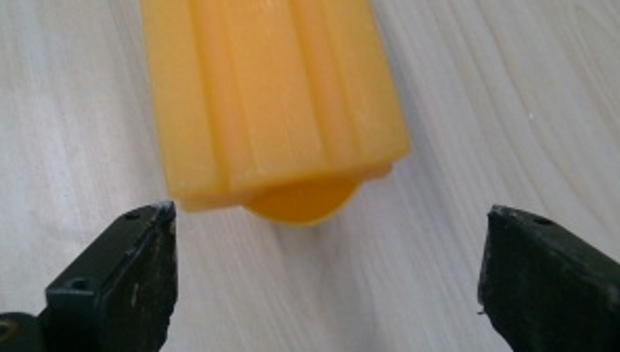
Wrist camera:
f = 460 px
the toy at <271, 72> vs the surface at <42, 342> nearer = the surface at <42, 342>
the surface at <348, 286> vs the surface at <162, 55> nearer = the surface at <162, 55>
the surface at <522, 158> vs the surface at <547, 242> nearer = the surface at <547, 242>
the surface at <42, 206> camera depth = 204 mm
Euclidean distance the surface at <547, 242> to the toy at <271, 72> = 86 mm
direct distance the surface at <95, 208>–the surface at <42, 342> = 160 mm
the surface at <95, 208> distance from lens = 206 mm
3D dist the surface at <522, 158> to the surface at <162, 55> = 176 mm
